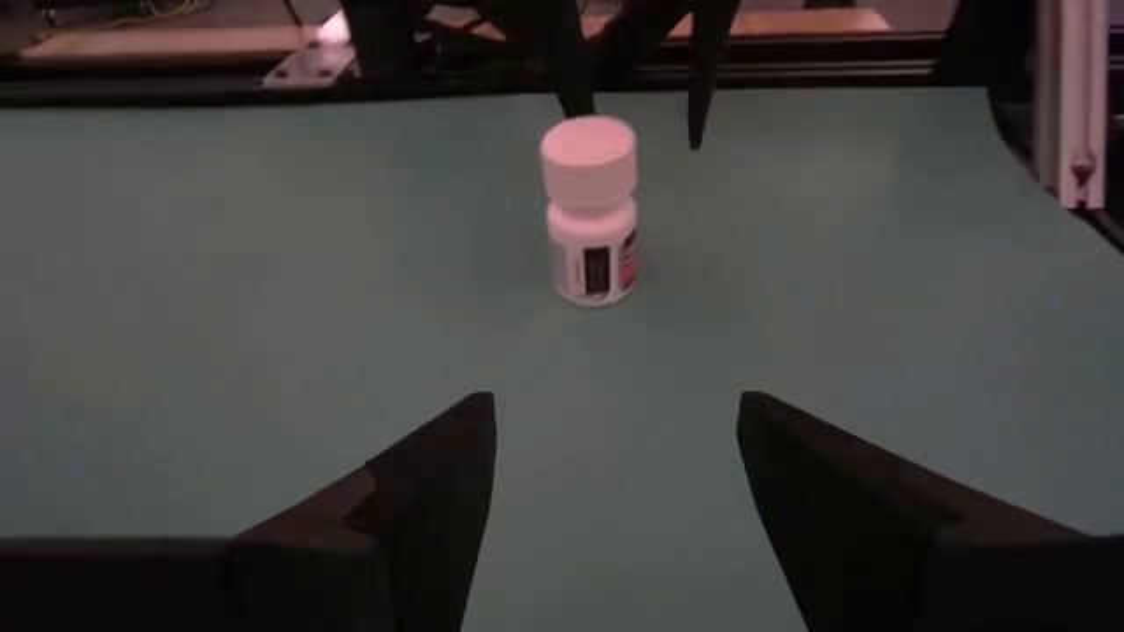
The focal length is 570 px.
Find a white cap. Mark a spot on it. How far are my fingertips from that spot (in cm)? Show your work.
Where the fingertips would meet: at (619, 421), depth ~ 11.0 cm
White cap: at (587, 150), depth ~ 19.5 cm
Ahead = object depth - fingertip depth = 19.5 - 11.0 = 8.5 cm
Right of the fingertips ~ -0.3 cm
Down from the fingertips ~ -7.8 cm
Distance = sqrt(ahead**2 + right**2 + down**2) = sqrt(8.5**2 + (-0.3)**2 + (-7.8)**2) = 11.5 cm
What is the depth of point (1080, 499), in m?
0.164
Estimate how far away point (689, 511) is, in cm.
17.0
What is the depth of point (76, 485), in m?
0.189
